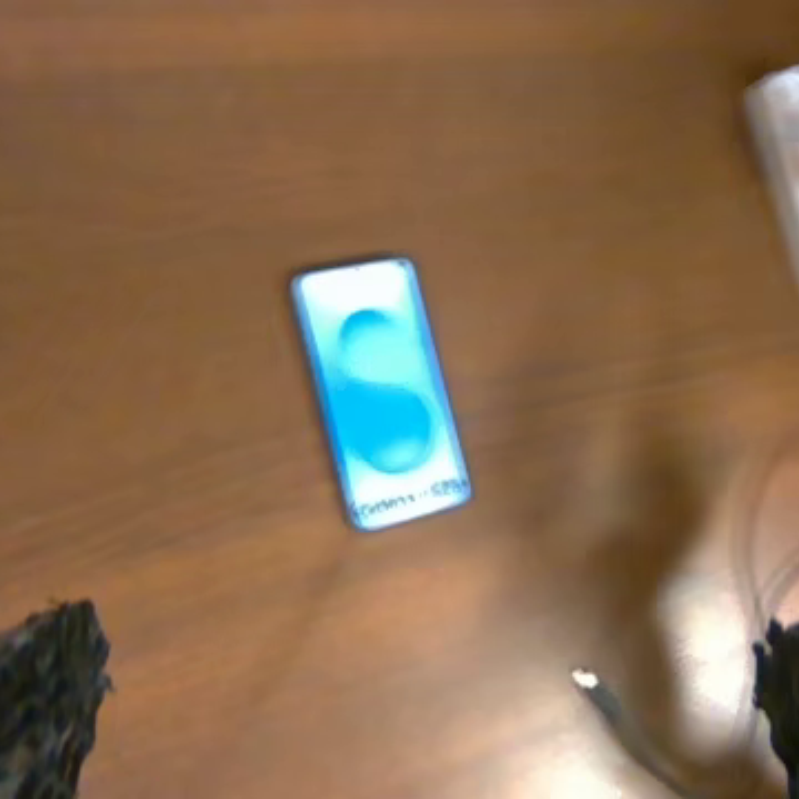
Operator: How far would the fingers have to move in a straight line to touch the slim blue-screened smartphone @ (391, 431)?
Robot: 35.2 cm
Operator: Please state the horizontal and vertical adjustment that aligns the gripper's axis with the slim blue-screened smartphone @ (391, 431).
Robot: left by 3.3 cm / down by 14.1 cm
